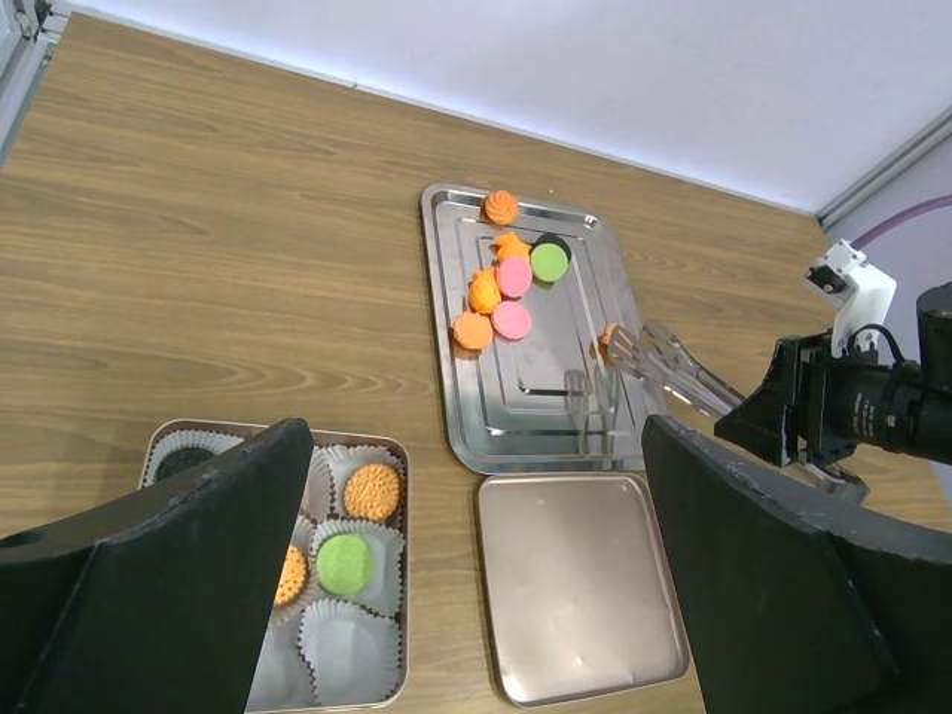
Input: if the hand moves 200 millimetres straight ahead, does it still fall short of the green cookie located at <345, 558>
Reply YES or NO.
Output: NO
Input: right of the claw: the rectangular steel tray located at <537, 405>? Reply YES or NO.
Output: YES
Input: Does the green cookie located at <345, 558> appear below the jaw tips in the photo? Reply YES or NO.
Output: YES.
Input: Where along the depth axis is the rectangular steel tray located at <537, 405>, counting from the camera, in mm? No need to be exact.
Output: The rectangular steel tray located at <537, 405> sits about 576 millimetres away.
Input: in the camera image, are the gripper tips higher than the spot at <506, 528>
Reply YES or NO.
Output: YES.
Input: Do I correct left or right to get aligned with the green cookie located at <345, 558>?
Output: Left, I think.
